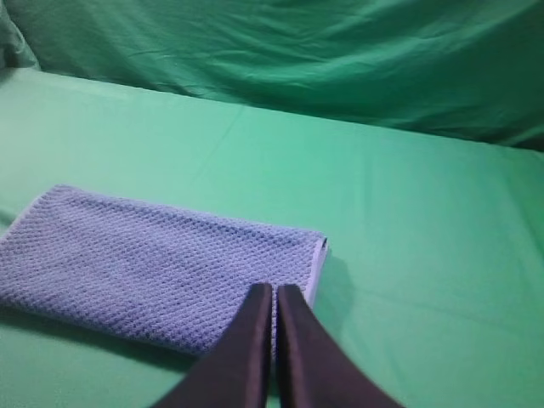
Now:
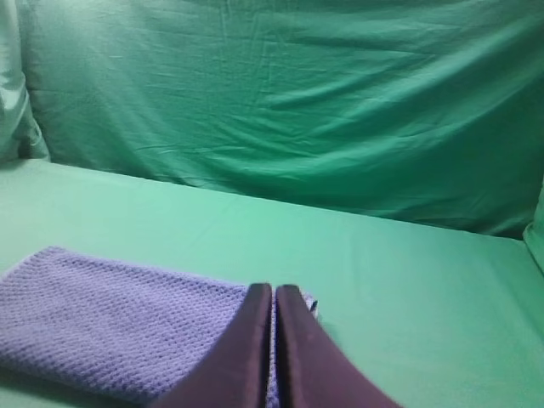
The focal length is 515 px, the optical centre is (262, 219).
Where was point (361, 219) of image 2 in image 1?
[374, 133]
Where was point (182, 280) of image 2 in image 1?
[192, 221]
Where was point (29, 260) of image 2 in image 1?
[38, 203]
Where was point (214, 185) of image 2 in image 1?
[217, 94]
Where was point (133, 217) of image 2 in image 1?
[136, 139]
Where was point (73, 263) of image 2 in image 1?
[82, 204]
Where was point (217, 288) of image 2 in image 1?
[227, 229]
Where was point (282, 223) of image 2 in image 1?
[292, 142]
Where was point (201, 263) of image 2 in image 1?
[210, 193]
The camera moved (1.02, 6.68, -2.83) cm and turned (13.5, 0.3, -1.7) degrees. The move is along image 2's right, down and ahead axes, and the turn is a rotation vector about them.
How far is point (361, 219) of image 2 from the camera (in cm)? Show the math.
In image 1: (374, 133)
Lens distortion: small
Without the rotation = (374, 133) rotated by (-13.5, -0.3, 1.7) degrees = (371, 258)
Disparity in y = 258 - 219 = 39 px
Pixels from centre = 258 - 219 = 39 px
Depth = (focal length * move down - pixels from centre * move ahead) / disparity = (515 * 6.68 - 39 * (-2.83)) / 39 = (3440.2 - (-110.37)) / 39 = 3550.57 / 39 = 91.0 cm
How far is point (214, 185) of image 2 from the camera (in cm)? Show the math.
In image 1: (217, 94)
Lens distortion: small
Without the rotation = (217, 94) rotated by (-13.5, -0.3, 1.7) degrees = (217, 216)
Disparity in y = 216 - 185 = 31 px
Pixels from centre = 216 - 219 = -3 px
Depth = (focal length * move down - pixels from centre * move ahead) / disparity = (515 * 6.68 - (-3) * (-2.83)) / 31 = (3440.2 - 8.49) / 31 = 3431.71 / 31 = 110.7 cm
